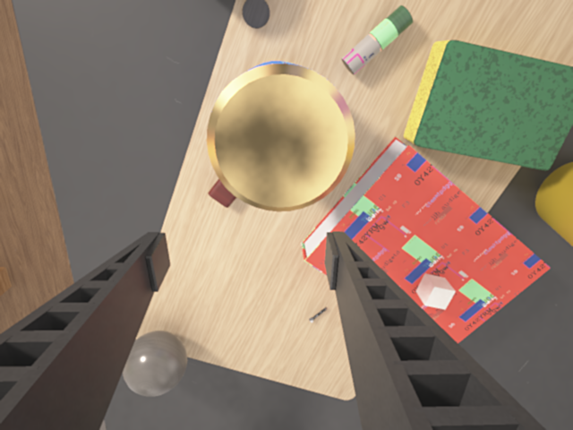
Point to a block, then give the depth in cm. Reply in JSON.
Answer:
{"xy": [435, 291], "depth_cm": 27.8}

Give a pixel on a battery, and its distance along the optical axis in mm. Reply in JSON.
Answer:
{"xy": [378, 39], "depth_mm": 233}

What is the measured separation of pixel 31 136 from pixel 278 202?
136.3 cm

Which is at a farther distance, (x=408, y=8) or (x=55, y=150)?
(x=55, y=150)

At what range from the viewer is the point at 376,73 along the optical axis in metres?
0.25

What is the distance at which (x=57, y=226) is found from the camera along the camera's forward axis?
1.32 meters

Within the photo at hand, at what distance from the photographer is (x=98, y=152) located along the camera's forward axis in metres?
0.27

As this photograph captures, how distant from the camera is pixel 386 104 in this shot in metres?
0.26

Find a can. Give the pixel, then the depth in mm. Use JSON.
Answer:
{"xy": [280, 137], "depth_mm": 149}

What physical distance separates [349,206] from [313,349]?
17.4cm

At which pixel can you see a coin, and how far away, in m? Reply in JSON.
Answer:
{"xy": [256, 12], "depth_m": 0.234}

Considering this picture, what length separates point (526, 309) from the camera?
13.96 inches

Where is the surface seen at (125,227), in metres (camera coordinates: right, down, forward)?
(-0.138, 0.010, 0.298)

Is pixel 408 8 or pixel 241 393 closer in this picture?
pixel 408 8

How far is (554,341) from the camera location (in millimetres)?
375

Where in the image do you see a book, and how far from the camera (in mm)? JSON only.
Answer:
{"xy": [429, 238], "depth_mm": 279}

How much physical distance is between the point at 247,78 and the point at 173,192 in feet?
0.56

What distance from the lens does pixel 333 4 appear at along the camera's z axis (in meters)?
0.23

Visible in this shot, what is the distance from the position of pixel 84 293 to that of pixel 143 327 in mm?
290

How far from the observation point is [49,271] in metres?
1.40

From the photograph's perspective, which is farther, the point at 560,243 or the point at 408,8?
the point at 560,243

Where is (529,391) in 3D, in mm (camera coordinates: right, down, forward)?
(285, 207, 406)

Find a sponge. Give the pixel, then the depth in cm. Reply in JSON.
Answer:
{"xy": [492, 105], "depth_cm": 24.0}
